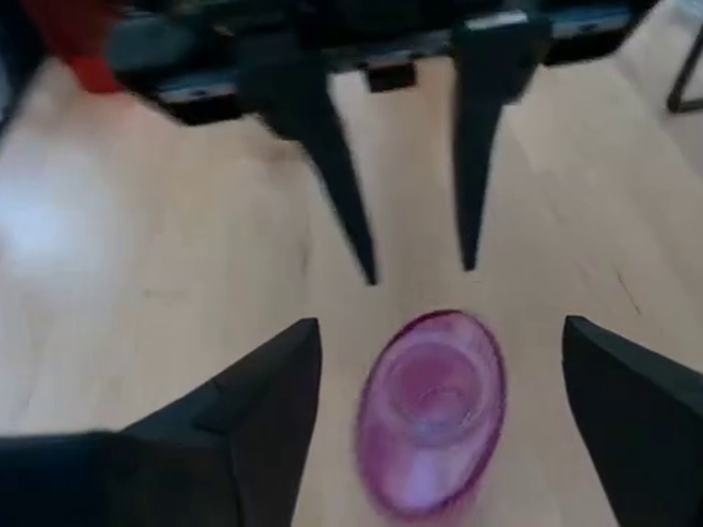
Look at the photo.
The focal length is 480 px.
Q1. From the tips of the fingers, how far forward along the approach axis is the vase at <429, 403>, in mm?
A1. 29 millimetres

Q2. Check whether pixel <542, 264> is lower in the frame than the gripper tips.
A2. no

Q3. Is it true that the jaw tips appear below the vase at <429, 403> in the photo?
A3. no

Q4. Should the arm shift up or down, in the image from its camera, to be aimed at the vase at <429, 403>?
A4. down

